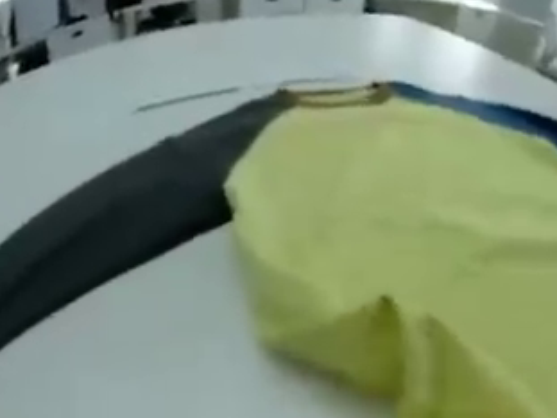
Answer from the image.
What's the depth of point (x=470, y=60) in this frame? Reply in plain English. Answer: The camera depth at point (x=470, y=60) is 62.7 cm.
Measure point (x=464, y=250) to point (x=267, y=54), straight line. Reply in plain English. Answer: The actual distance between point (x=464, y=250) and point (x=267, y=54) is close to 48.7 cm.
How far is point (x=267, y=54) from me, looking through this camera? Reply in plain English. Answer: The distance from the camera to point (x=267, y=54) is 58.5 cm.
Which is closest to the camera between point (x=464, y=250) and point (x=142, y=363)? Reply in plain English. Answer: Of point (x=464, y=250) and point (x=142, y=363), the shallower in depth is point (x=142, y=363).
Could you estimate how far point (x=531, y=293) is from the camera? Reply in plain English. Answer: Point (x=531, y=293) sits 17.7 cm from the camera.
